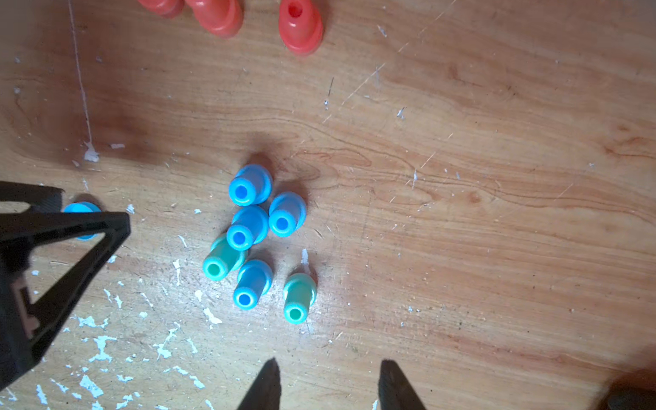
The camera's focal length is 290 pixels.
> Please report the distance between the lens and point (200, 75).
19.5 centimetres.
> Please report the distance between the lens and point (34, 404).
25.9 centimetres.
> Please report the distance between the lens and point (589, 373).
24.2 centimetres.
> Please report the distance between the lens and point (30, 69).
19.6 centimetres.
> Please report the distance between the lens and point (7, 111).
20.3 centimetres.
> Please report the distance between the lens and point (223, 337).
24.0 centimetres.
